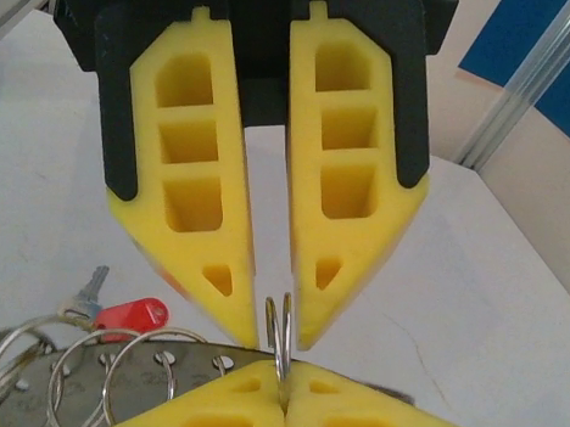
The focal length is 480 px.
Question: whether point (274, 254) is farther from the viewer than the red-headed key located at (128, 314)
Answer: yes

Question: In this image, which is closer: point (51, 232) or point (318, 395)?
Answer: point (318, 395)

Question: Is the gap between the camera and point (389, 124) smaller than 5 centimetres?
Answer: no

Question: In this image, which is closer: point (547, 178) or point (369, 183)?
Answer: point (369, 183)

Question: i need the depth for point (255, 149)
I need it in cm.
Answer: 54.2 centimetres

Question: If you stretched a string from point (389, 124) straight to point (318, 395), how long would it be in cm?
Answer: 5.2 centimetres

